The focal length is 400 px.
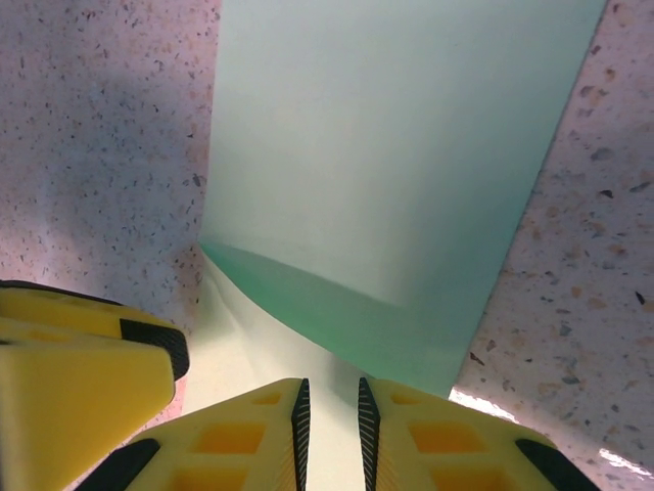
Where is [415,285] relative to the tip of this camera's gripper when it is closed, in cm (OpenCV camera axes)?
(2.2, -2.5, 1.5)

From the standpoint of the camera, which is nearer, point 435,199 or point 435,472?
point 435,472

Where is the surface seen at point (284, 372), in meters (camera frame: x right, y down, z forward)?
(-0.015, 0.042, 0.136)

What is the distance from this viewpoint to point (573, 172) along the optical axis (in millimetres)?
85

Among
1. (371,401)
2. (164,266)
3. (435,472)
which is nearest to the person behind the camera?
(435,472)

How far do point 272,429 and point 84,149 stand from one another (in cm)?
17.1

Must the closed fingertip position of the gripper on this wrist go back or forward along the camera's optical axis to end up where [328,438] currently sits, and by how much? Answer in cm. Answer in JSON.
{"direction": "forward", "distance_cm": 3.7}

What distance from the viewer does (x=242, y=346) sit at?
14.5cm

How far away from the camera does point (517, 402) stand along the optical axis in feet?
0.321

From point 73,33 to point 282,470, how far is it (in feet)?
0.657

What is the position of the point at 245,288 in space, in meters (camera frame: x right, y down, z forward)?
(-0.029, 0.014, 0.140)

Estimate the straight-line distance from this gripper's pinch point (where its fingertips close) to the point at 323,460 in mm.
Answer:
53

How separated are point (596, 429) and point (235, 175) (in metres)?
0.122

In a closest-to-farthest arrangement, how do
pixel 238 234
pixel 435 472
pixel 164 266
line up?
pixel 435 472
pixel 238 234
pixel 164 266

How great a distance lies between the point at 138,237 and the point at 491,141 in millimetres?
142

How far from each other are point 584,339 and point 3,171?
0.940 ft

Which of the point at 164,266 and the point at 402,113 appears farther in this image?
the point at 164,266

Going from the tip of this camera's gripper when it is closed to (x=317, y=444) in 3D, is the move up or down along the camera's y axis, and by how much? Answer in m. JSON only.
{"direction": "down", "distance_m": 0.030}

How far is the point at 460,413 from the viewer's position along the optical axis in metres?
0.071

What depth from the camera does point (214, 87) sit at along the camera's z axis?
0.443ft

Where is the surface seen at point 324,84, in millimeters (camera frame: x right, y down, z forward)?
(-1, -47, 113)

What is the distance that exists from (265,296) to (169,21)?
104mm

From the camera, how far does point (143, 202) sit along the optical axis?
163 millimetres

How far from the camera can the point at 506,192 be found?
9.3 centimetres

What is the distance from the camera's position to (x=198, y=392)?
0.161 m

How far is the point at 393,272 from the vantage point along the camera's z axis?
0.110 m

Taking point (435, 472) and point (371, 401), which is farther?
point (371, 401)
